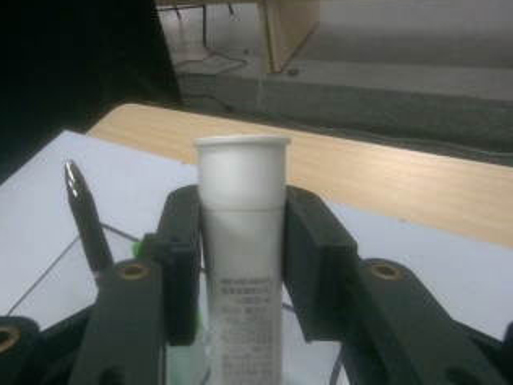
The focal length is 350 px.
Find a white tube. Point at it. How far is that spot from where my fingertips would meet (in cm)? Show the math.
Where the fingertips would meet: pixel (236, 210), depth ≈ 11.2 cm
White tube: pixel (241, 161), depth ≈ 7.5 cm
Ahead = object depth − fingertip depth = 7.5 − 11.2 = -3.7 cm
Right of the fingertips ≈ -0.2 cm
Down from the fingertips ≈ -1.3 cm
Distance = √(ahead² + right² + down²) = √((-3.7)² + (-0.2)² + (-1.3)²) = 3.9 cm
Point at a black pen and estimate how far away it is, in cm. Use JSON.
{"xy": [83, 210], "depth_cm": 16.3}
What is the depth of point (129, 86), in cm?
119.3
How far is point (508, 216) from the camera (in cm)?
25.9
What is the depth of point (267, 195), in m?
0.077
